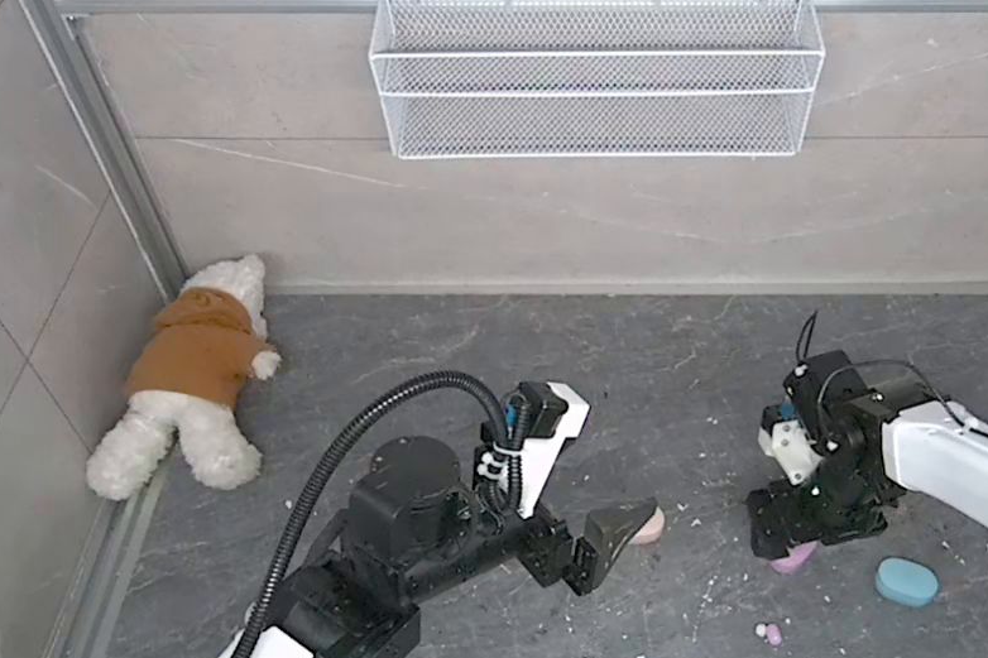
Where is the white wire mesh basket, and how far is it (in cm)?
(761, 47), 94.1 cm
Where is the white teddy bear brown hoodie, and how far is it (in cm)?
(200, 351), 107.0 cm
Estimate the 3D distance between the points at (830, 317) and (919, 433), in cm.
56.2
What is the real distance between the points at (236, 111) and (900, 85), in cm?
75.8
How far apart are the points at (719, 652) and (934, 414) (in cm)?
36.1
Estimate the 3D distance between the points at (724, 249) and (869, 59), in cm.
30.4
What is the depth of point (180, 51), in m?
1.006
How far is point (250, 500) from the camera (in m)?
1.027
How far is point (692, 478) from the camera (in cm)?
104.9
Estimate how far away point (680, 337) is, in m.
1.186
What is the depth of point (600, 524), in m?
0.642
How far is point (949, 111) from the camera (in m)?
1.063
